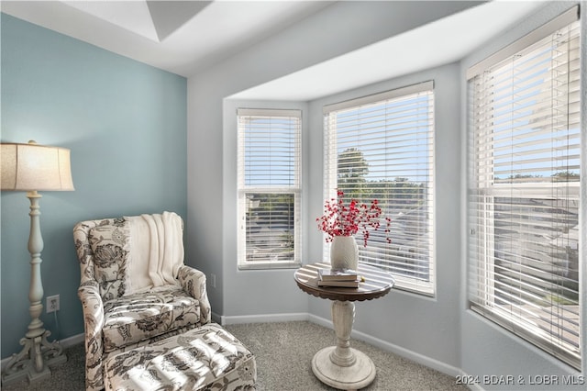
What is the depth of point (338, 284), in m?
1.679
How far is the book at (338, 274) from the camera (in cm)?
170.1
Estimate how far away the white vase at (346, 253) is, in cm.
191.2
